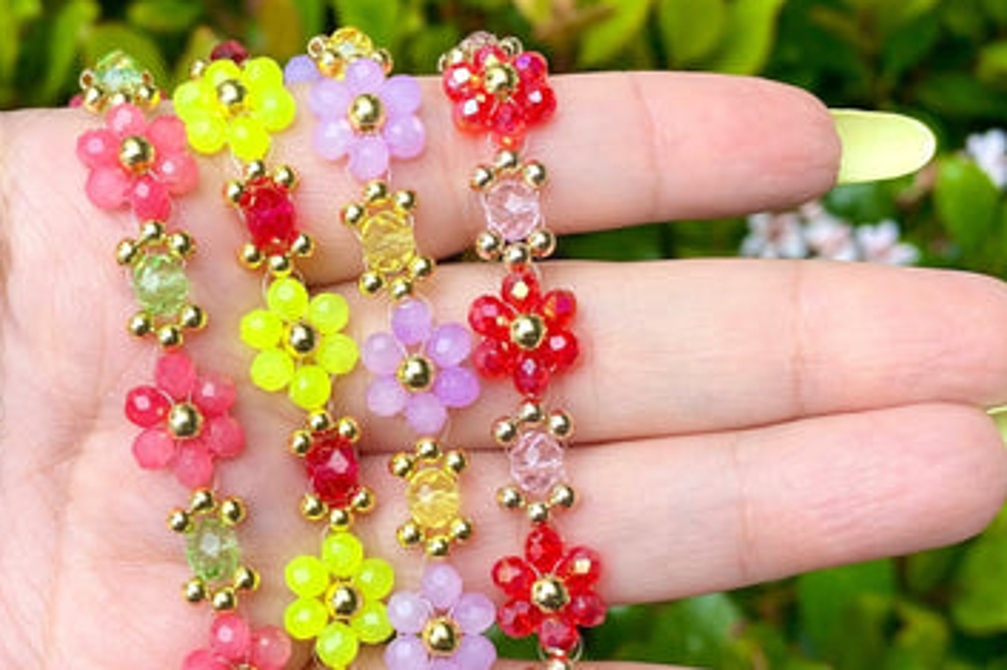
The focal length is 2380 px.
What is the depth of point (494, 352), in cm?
25.0
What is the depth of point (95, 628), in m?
0.248
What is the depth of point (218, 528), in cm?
24.7
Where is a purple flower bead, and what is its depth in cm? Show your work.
Pixel: (420, 369)
Opposite edges: (409, 297), (429, 434)
Span in pixels = √((429 - 409)² + (434 - 297)²) = 138 px
True span ≈ 1.5 cm
Depth = focal length × true span / span in pixels = 2380 × 1.5 / 138 = 25.9 cm
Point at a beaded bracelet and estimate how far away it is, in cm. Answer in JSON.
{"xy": [534, 486], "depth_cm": 25.1}
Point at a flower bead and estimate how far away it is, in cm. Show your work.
Pixel: (298, 340)
Opposite edges: (280, 275), (315, 409)
Span in pixels = √((315 - 280)² + (409 - 275)²) = 138 px
True span ≈ 1.4 cm
Depth = focal length × true span / span in pixels = 2380 × 1.4 / 138 = 24.1 cm
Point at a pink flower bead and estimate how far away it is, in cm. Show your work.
Pixel: (183, 420)
Opposite edges: (161, 354), (203, 486)
Span in pixels = √((203 - 161)² + (486 - 354)²) = 139 px
True span ≈ 1.4 cm
Depth = focal length × true span / span in pixels = 2380 × 1.4 / 139 = 24.0 cm
